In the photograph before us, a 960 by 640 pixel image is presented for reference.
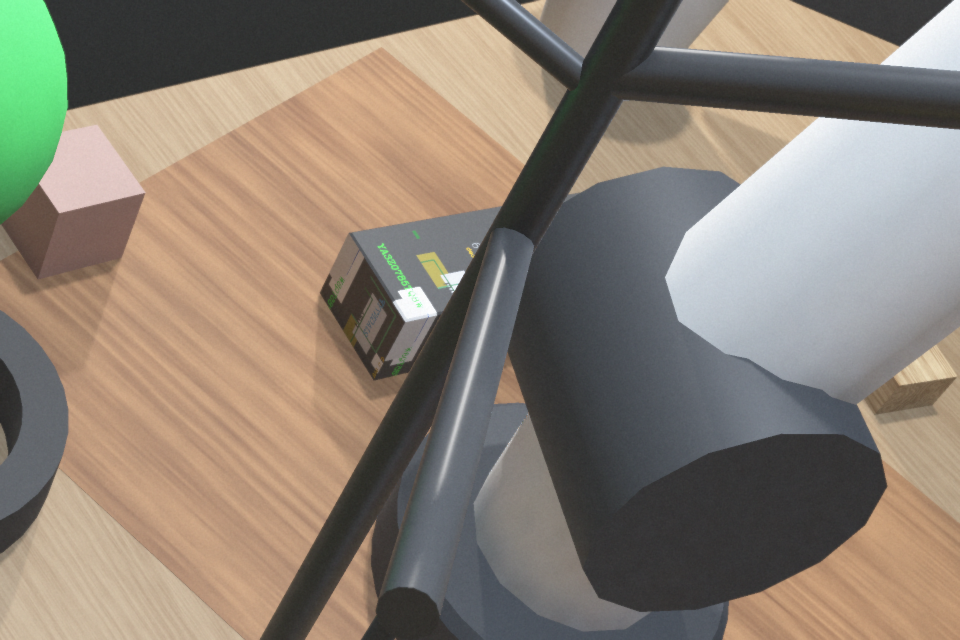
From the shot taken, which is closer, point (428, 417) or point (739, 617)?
point (428, 417)

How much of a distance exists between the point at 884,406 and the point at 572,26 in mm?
227

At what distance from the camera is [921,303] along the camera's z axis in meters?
0.523

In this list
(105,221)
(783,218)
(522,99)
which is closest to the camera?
(783,218)

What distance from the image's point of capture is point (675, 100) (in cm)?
31.0

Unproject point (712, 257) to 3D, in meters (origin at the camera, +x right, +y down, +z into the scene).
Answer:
(0.068, -0.018, 0.548)

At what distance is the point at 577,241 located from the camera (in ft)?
1.894

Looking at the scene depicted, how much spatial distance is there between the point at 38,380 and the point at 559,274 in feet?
0.594

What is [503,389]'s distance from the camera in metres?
0.736

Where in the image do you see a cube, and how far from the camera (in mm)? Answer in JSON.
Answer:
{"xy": [77, 207], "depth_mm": 662}

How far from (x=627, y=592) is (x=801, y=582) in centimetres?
17.3

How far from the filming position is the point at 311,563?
1.353 ft

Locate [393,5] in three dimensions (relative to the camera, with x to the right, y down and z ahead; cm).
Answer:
(-5.6, -20.3, 120.0)

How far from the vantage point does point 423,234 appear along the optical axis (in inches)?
28.39

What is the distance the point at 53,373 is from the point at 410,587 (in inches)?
16.13

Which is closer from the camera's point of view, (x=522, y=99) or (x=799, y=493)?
(x=799, y=493)

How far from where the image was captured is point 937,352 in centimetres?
82.4

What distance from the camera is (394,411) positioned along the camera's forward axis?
37.6 centimetres
